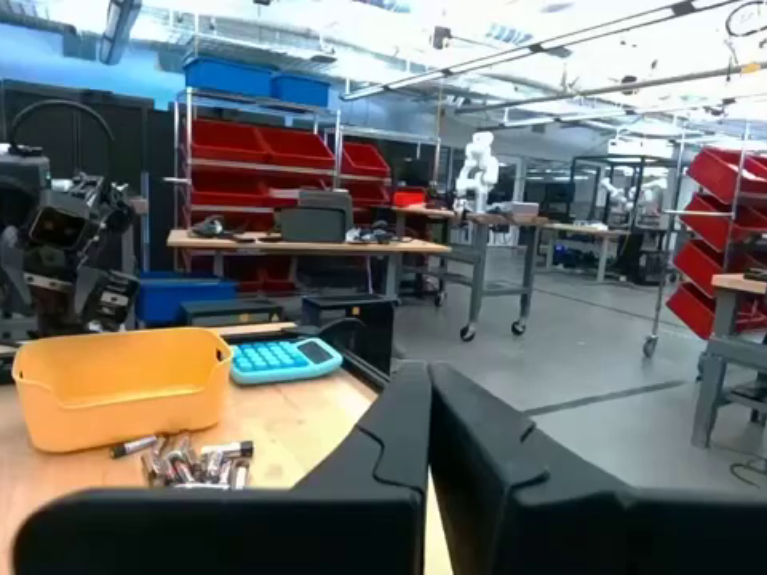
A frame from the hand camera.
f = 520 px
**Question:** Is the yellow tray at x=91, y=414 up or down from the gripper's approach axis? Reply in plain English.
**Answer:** To aim directly at the yellow tray at x=91, y=414, the end effector must shift, in its own frame, down.

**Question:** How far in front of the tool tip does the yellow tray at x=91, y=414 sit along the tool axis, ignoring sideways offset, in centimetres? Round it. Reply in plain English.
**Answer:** The remaining forward travel before the fingers are even with the yellow tray at x=91, y=414 is 30 centimetres.

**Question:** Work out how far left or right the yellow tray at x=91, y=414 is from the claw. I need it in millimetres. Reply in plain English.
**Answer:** The sideways correction needed to align the end effector with the yellow tray at x=91, y=414 is 262 millimetres to the left.

